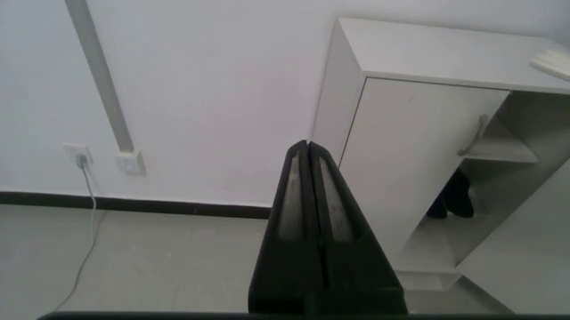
### How far into the scene is the shelf at column 503, row 153, counting from the camera? In cm, please.
63.3 centimetres

### farther from camera: the point at column 409, row 227 or the cabinet at column 445, row 53?
the point at column 409, row 227

### Distance of the point at column 69, row 124 from camera < 49 centimetres? Answer yes or no.
no

